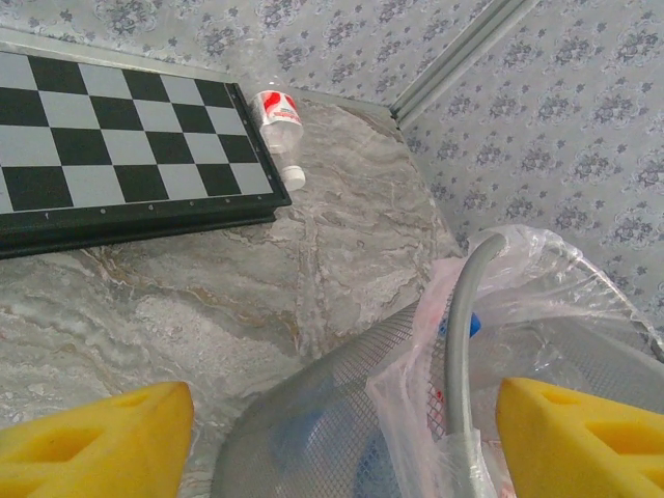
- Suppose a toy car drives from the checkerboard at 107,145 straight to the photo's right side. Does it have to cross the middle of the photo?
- yes
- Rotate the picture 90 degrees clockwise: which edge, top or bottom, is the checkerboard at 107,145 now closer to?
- top
